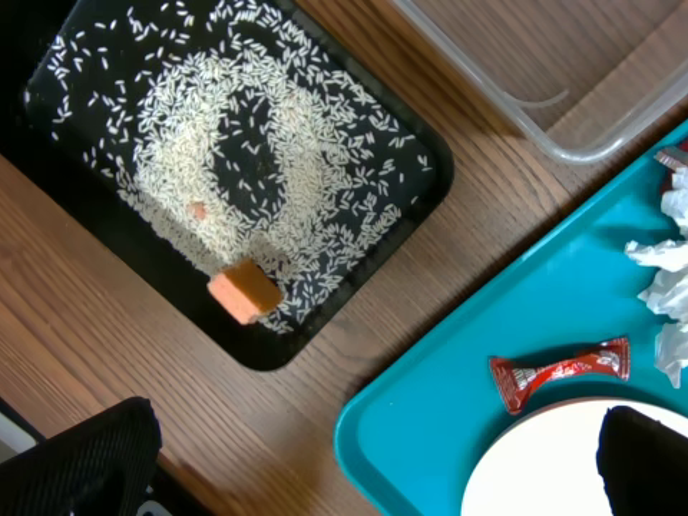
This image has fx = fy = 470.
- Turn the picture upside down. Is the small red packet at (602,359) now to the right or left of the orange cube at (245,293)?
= left
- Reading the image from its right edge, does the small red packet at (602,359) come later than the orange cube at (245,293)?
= no
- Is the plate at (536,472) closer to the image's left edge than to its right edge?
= no
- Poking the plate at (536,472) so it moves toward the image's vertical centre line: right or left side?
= right
